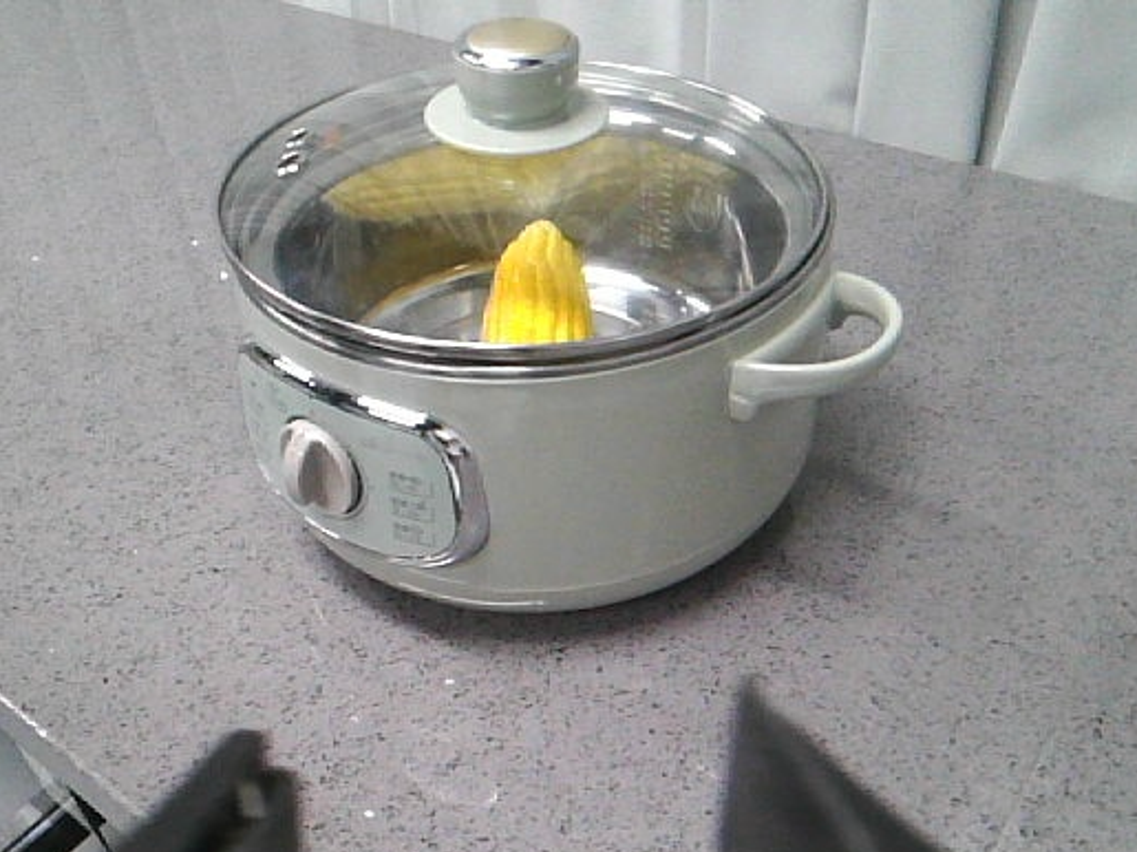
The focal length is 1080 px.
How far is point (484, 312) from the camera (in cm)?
52.7
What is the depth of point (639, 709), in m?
0.41
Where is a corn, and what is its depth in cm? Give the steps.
Pixel: (537, 303)
Edges: (493, 281), (583, 281)
Size in pixels = 583 − 493 = 90 px
Actual size ≈ 4.1 cm
Depth = focal length × actual size ÷ size in pixels = 1080 × 4.1 ÷ 90 = 49.2 cm
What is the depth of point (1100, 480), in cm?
49.2
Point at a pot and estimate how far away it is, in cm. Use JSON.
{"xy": [561, 475], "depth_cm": 37.5}
